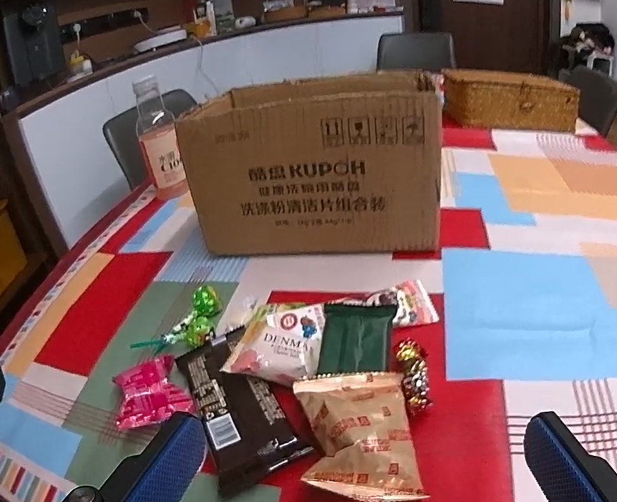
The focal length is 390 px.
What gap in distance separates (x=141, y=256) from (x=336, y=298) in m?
0.266

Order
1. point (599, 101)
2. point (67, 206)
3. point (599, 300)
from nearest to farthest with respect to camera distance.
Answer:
1. point (599, 300)
2. point (599, 101)
3. point (67, 206)

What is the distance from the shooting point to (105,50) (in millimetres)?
1536

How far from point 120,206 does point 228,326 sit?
415 millimetres

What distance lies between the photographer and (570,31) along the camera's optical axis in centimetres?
173.2

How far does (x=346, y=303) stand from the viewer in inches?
11.20

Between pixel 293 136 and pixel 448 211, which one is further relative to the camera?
pixel 448 211

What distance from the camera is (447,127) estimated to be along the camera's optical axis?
669 mm

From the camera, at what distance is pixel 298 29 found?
77.70 inches

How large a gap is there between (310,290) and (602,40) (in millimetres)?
2400

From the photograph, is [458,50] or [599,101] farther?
[458,50]

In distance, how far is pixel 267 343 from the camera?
252 millimetres

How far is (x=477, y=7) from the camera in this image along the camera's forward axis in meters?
1.995

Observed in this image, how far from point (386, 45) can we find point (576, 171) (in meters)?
1.532

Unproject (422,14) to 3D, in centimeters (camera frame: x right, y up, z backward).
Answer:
(66.8, 156.9, -212.9)

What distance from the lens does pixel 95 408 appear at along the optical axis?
0.878ft

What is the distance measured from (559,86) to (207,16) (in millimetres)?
1805

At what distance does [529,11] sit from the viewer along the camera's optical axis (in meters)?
1.896

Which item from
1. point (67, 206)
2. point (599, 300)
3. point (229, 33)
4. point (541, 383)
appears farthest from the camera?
point (229, 33)

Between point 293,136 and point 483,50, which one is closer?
point 293,136

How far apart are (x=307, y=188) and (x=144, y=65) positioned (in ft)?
4.384

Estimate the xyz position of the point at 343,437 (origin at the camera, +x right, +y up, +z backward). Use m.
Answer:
(0.016, -0.094, -0.181)

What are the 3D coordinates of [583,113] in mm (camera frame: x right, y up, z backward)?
(661, 371, -748)
